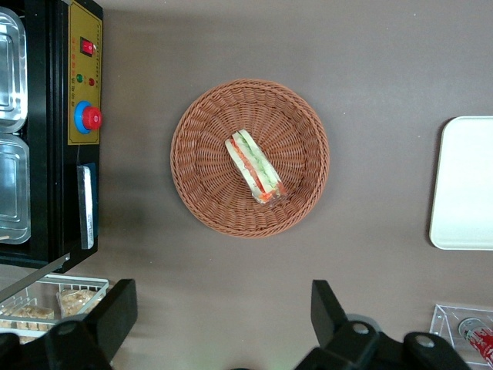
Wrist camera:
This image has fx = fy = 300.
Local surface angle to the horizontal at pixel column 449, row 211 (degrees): 1
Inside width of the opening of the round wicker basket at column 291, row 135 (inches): 10.8
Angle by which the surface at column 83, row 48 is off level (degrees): 88
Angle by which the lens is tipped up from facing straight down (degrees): 12
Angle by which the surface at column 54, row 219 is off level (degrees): 22
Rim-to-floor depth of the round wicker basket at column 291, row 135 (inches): 1.7
